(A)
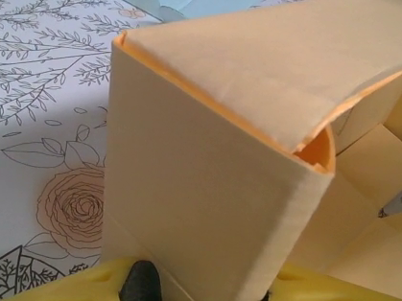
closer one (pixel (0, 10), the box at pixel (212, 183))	the box at pixel (212, 183)
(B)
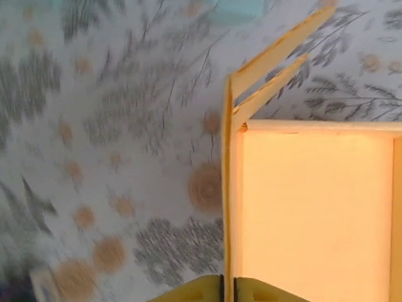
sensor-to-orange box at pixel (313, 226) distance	9.2 in
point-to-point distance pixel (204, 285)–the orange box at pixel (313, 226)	6.5 in
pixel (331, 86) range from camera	11.5 in
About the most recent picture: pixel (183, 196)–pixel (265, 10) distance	6.7 in
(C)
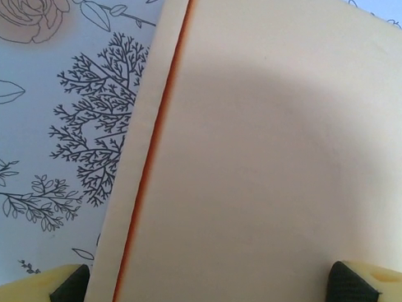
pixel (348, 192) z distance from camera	3.5 in
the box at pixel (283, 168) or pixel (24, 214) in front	the box at pixel (283, 168)
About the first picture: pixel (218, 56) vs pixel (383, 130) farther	pixel (383, 130)
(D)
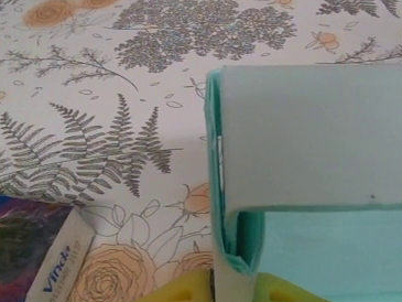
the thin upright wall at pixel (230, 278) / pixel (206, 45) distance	9.3 in
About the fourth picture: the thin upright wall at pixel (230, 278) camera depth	2.4 in
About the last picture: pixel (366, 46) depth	10.2 in
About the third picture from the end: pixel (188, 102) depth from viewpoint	12.6 in
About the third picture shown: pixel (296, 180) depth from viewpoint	3.3 in
